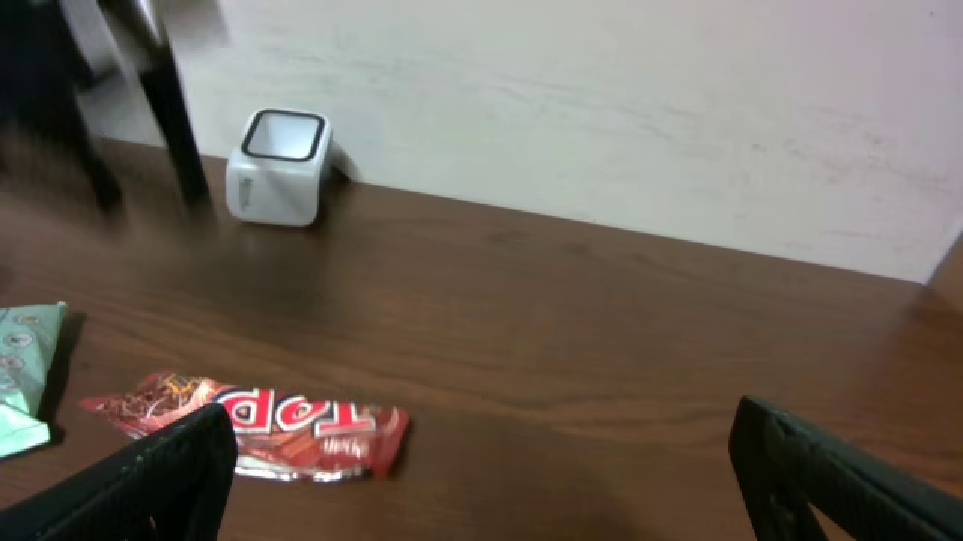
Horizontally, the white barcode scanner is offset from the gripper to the left.
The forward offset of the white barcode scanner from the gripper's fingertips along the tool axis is 38.4 cm.
